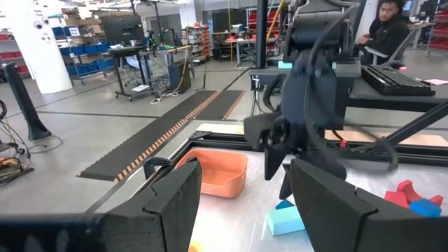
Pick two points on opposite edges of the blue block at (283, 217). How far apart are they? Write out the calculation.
Real size ≈ 3.9 cm
Opposite edges: (282, 209), (287, 232)
Size in pixels = √((287 - 282)² + (232 - 209)²) = 24 px
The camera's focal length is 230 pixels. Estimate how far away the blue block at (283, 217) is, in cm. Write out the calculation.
Depth = focal length · real size / size in pixels = 230 · 3.9 / 24 = 37.4 cm
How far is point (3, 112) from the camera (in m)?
2.281
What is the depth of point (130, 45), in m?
3.788
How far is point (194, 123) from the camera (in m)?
2.916
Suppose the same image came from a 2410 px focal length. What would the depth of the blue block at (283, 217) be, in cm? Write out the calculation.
Depth = focal length · real size / size in pixels = 2410 · 3.9 / 24 = 391.6 cm
